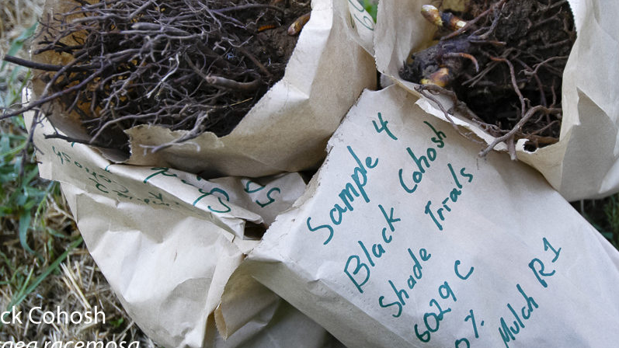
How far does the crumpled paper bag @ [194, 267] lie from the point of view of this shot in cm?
~49.1 cm
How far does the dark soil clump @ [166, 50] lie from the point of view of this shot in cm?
~45.1 cm
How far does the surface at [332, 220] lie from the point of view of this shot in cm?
~45.5 cm
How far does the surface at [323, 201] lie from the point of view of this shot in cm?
~45.5 cm
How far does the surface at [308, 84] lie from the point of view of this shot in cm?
~44.7 cm
